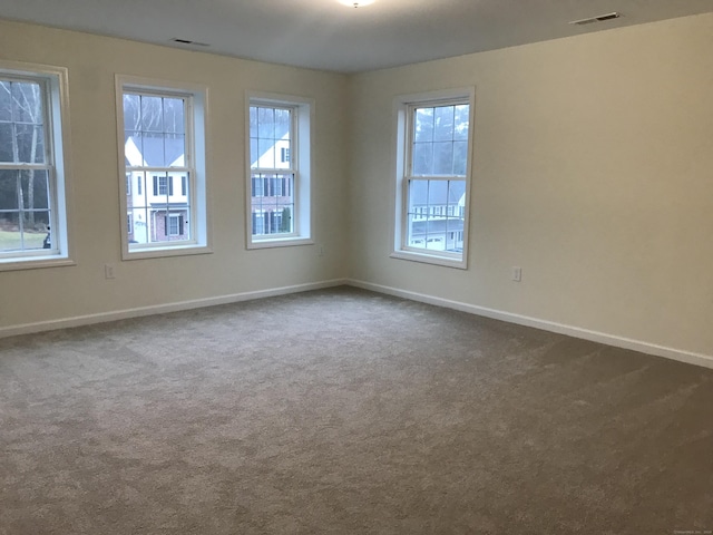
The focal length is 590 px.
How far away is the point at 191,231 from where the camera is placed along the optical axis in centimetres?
570

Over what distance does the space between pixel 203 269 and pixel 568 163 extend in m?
3.41

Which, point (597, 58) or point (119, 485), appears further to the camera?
point (597, 58)

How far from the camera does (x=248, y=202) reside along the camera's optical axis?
5.88 m

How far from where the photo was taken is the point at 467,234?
549 centimetres

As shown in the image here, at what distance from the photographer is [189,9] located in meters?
3.93

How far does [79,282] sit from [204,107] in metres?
1.91

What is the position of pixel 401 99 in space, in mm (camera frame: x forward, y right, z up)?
(5949, 455, 1692)

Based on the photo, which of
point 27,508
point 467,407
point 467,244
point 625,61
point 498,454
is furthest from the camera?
point 467,244

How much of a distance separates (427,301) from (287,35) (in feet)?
9.24

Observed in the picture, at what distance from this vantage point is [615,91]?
437 centimetres

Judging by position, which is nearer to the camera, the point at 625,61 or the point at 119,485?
the point at 119,485

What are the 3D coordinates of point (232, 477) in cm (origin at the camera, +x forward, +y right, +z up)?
(255, -54, -91)

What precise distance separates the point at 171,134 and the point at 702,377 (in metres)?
4.73

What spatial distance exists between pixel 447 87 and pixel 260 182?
2.13 m

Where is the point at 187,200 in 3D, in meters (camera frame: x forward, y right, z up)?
(5.65, -1.62, 0.65)

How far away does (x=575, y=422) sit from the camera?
3.15m

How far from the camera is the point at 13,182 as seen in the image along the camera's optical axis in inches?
184

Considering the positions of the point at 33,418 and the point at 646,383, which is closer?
the point at 33,418

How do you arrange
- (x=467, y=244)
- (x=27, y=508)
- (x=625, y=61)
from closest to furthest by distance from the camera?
(x=27, y=508)
(x=625, y=61)
(x=467, y=244)

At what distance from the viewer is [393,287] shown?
6.32m

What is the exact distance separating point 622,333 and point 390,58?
318 cm

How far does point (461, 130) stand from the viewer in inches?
220
